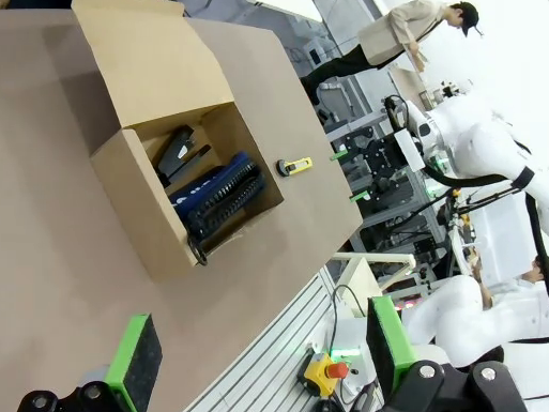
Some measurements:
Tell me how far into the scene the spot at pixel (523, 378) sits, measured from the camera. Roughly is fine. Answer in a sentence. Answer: The estimated depth of the spot at pixel (523, 378) from the camera is 236 centimetres.
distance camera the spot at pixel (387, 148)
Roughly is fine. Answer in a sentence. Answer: Looking through the camera, the spot at pixel (387, 148) is about 71 centimetres away.
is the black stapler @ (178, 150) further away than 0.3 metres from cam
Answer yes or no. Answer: Yes
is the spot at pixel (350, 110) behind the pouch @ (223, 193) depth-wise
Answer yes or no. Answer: Yes
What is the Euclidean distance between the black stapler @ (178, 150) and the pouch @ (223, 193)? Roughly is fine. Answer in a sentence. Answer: Taking depth into account, the black stapler @ (178, 150) and the pouch @ (223, 193) are 12 centimetres apart.
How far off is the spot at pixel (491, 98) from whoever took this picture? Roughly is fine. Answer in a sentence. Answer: The spot at pixel (491, 98) has a depth from the camera of 335 centimetres.
